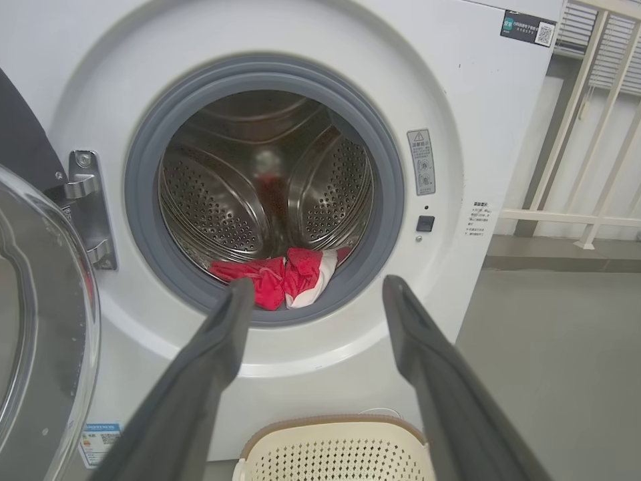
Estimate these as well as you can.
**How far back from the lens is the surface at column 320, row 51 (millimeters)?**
352

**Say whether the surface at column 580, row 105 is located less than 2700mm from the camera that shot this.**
yes

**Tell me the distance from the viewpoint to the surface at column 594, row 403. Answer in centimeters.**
79.6

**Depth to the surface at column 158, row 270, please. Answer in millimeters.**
414

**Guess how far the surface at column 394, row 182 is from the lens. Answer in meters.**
0.421

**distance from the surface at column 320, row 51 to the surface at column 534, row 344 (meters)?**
1.099

